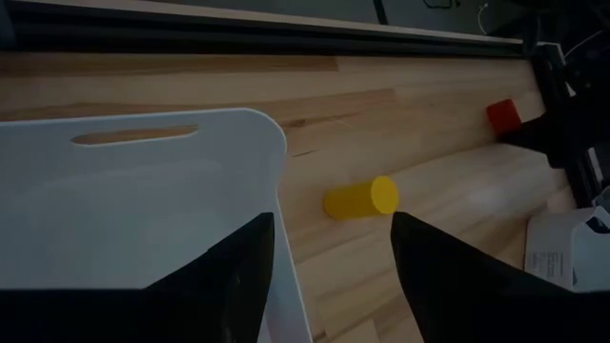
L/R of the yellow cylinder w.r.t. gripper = Right
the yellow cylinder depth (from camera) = 9 inches
